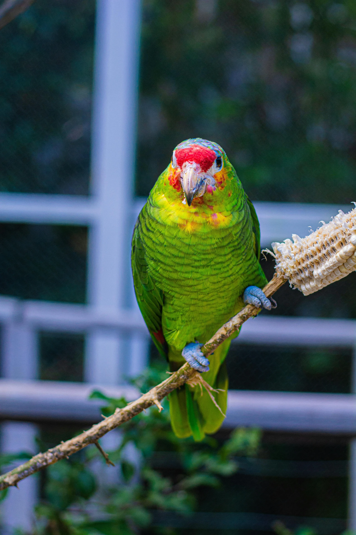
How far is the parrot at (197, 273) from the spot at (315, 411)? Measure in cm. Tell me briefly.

Just about 27.6 centimetres.

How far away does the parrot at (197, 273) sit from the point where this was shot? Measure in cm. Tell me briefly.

Close to 62.5 centimetres.

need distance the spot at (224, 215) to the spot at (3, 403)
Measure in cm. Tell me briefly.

37.6 centimetres

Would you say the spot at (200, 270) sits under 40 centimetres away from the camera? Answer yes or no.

no

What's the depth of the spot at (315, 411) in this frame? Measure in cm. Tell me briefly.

Looks like 78.4 centimetres.

